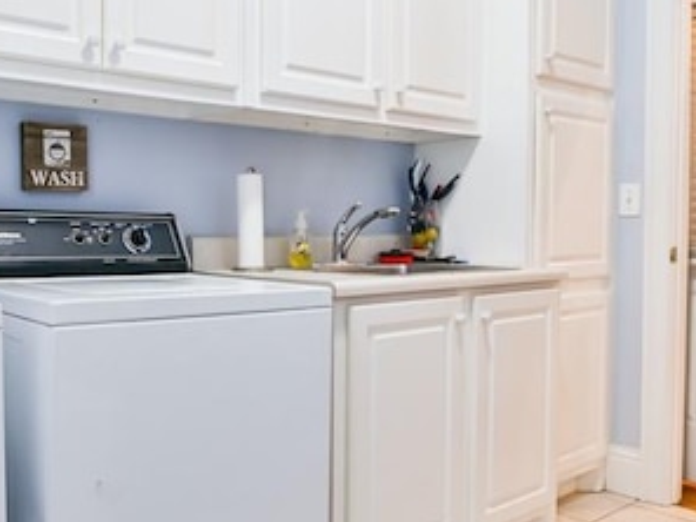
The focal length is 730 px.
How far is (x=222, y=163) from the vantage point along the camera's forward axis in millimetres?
2255

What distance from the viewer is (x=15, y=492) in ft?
4.14

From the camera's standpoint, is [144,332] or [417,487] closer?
[144,332]

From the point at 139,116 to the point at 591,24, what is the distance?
178 cm

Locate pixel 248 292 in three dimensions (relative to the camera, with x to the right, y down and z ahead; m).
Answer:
(-0.21, 0.07, 1.50)

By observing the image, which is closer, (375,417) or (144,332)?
(144,332)

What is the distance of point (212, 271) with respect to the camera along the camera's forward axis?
2169mm

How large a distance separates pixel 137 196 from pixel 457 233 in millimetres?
1248

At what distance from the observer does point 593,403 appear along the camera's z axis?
301 centimetres

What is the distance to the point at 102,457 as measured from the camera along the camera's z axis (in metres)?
1.24

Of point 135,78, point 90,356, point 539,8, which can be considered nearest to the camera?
point 90,356

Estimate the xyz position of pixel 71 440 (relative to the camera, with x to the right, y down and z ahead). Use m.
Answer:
(-0.47, 0.31, 1.20)

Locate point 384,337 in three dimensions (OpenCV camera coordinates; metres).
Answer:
(0.08, 0.19, 1.90)

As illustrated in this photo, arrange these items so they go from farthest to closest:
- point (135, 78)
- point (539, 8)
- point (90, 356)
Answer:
point (539, 8), point (135, 78), point (90, 356)

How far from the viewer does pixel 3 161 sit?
1.75 metres

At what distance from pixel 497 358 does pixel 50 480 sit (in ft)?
4.74

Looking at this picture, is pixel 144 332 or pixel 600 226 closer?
pixel 144 332

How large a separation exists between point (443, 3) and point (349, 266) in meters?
0.95

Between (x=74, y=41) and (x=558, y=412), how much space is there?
2.09 m

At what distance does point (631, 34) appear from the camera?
302 cm

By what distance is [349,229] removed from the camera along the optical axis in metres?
2.63

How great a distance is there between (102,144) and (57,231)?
1.11 feet

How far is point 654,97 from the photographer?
2965 mm
